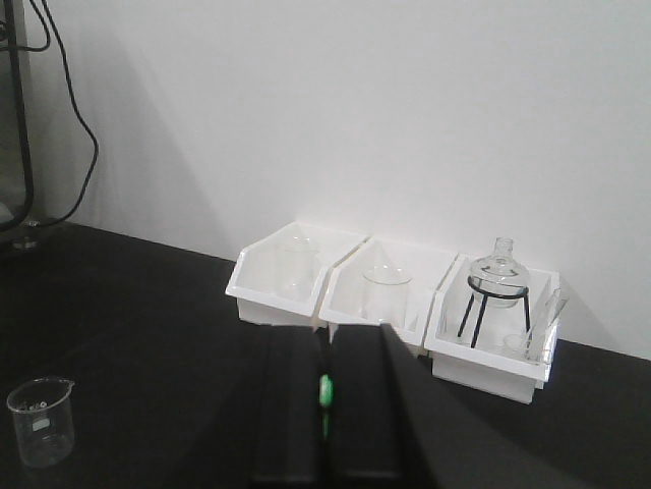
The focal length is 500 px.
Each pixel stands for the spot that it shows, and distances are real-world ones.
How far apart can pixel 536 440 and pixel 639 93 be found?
0.482m

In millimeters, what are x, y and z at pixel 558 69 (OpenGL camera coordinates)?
(335, 228, -728)

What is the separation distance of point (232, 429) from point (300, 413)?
0.039 feet

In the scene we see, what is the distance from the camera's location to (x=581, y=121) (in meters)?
0.734

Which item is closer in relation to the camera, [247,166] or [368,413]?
[368,413]

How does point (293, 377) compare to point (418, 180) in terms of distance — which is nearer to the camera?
point (293, 377)

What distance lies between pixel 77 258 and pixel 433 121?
74.8cm

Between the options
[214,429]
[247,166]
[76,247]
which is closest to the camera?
[214,429]

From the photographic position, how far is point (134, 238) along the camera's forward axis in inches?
45.37

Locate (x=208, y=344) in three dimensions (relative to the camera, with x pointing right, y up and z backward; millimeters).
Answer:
(-174, -173, -748)

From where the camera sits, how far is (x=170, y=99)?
102.1 cm

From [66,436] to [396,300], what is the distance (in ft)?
1.463

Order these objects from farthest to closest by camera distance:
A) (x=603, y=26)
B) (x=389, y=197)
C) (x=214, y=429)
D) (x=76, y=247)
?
1. (x=76, y=247)
2. (x=389, y=197)
3. (x=603, y=26)
4. (x=214, y=429)

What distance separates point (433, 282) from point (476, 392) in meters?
0.158

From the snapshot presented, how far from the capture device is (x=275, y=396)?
92mm

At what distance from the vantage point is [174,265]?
1.019 metres

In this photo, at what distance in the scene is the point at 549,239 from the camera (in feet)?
2.601

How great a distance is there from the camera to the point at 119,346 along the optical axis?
731 mm

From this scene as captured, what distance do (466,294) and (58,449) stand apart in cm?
57.1

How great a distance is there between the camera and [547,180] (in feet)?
2.532

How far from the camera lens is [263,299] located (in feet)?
2.521

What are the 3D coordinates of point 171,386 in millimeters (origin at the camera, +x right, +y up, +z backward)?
(-198, -204, -652)

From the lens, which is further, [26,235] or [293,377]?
[26,235]
